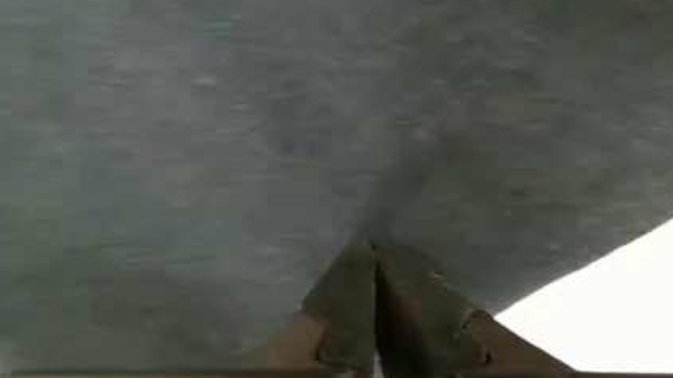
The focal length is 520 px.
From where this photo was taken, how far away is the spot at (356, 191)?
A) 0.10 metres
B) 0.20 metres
A) 0.10 metres

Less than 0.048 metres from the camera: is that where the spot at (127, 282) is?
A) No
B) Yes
A) No

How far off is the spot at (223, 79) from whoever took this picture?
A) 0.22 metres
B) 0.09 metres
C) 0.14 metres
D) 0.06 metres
B) 0.09 metres

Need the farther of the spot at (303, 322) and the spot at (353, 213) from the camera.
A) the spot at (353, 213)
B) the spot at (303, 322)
A) the spot at (353, 213)

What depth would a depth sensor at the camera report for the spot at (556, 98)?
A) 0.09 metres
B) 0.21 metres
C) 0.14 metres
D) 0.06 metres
A) 0.09 metres

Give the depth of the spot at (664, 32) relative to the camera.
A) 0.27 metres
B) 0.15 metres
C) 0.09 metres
C) 0.09 metres

